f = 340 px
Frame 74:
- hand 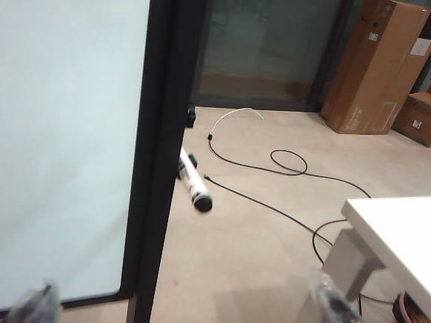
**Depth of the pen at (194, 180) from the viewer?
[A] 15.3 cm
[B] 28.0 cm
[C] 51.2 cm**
[B] 28.0 cm

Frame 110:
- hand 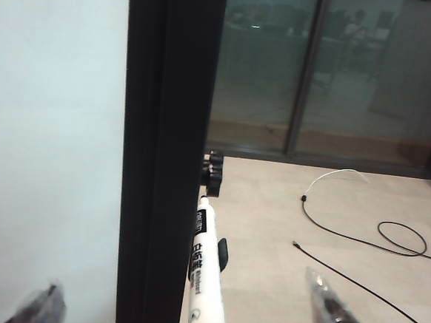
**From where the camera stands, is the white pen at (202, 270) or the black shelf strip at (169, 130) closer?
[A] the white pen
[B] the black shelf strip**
[B] the black shelf strip

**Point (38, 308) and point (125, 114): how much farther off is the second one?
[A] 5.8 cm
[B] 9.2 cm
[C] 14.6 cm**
[A] 5.8 cm

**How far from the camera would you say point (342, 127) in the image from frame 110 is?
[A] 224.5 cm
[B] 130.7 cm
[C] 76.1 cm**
[A] 224.5 cm

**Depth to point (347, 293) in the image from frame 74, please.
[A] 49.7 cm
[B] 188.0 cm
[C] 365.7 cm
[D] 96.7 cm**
[A] 49.7 cm

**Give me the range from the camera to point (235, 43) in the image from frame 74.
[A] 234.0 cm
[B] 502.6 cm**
[A] 234.0 cm

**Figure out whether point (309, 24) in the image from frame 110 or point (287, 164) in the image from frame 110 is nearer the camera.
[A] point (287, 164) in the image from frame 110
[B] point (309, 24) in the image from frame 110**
[B] point (309, 24) in the image from frame 110

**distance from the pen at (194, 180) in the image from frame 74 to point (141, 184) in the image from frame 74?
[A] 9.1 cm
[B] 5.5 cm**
[B] 5.5 cm

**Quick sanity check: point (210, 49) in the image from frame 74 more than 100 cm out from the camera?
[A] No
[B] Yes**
[B] Yes

